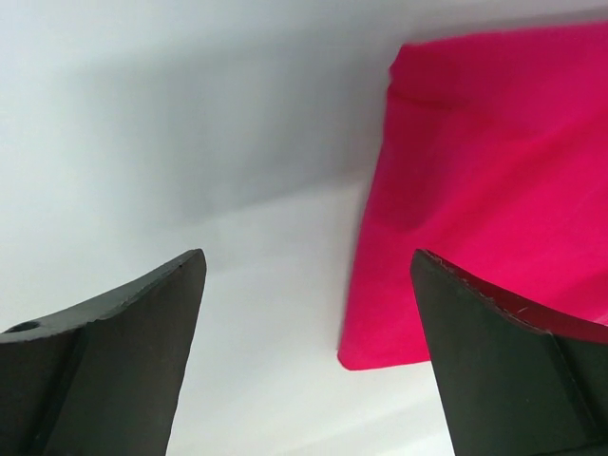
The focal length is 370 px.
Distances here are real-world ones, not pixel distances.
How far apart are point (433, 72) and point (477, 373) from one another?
115mm

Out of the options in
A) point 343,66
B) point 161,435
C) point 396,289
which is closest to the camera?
point 161,435

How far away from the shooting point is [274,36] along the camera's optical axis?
0.140 m

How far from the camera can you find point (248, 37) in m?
0.138

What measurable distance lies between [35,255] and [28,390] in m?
0.129

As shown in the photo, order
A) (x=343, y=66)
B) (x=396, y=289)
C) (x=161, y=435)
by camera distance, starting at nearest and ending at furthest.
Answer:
1. (x=161, y=435)
2. (x=343, y=66)
3. (x=396, y=289)

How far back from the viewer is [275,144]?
16.2cm

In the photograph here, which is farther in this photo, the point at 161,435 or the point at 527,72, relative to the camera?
the point at 527,72

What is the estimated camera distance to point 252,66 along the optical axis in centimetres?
14.4

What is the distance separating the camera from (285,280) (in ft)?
0.664

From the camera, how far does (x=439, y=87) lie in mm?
151

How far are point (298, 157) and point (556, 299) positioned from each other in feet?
0.691

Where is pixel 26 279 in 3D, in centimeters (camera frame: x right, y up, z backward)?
(-12.7, -2.2, -16.5)

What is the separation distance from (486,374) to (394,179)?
9.9 cm

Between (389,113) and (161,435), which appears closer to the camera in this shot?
(161,435)

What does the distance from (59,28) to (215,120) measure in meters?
0.058

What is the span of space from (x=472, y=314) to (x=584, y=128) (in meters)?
0.138

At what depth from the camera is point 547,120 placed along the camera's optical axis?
165 millimetres

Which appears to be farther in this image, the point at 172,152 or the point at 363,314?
the point at 363,314

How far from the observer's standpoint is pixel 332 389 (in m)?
0.263

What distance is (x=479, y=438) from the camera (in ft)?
0.314

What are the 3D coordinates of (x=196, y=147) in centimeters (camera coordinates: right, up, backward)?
(-4.7, 3.5, -15.4)

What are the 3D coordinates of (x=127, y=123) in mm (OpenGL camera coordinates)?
(-70, 42, -143)
